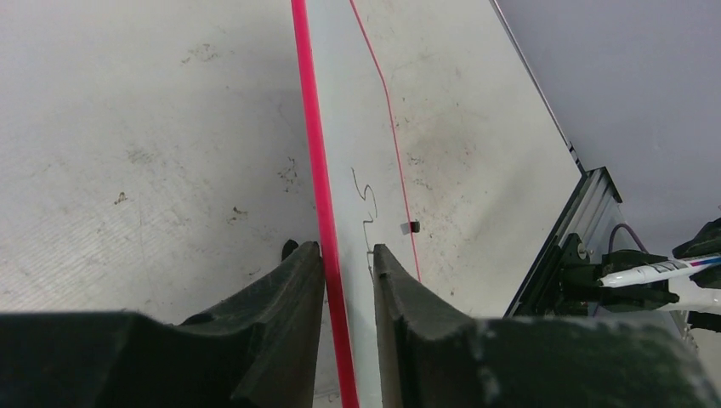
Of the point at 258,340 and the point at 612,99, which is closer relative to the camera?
the point at 258,340

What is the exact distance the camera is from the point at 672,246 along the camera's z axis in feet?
2.59

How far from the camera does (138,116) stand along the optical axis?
314 millimetres

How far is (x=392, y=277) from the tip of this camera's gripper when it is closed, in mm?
49

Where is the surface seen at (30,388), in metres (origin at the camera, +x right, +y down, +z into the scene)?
(-0.027, 0.015, 0.031)

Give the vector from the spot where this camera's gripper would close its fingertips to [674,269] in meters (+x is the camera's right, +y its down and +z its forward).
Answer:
(0.196, 0.019, 0.069)

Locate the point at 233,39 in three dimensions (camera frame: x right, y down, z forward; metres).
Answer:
(-0.127, -0.172, 0.372)

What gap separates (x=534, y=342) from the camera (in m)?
0.03

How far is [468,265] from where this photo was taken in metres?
0.51

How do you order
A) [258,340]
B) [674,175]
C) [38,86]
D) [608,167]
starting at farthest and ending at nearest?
[608,167] → [674,175] → [38,86] → [258,340]

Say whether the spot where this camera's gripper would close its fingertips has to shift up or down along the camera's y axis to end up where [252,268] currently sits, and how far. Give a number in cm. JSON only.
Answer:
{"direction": "down", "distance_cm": 4.0}

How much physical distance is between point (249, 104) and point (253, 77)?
0.03 m

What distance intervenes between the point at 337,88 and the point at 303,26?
0.128 ft

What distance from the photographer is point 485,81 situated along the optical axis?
59.8 cm

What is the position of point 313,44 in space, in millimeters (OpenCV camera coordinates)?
(-20, -72, 162)

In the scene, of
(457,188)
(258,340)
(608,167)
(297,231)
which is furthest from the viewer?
(608,167)

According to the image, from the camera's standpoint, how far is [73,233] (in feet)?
0.91

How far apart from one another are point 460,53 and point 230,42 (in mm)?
361

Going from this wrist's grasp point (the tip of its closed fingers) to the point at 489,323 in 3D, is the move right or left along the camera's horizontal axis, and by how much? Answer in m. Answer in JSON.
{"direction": "right", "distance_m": 0.017}

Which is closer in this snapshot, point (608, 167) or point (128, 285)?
point (128, 285)

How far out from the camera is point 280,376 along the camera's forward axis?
7.4 centimetres

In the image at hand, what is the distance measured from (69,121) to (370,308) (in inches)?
11.28

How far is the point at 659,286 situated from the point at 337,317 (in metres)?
0.55

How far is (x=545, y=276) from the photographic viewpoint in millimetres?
602

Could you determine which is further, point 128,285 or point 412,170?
point 412,170

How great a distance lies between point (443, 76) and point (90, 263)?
19.14 inches

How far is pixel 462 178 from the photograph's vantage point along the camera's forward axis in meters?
0.53
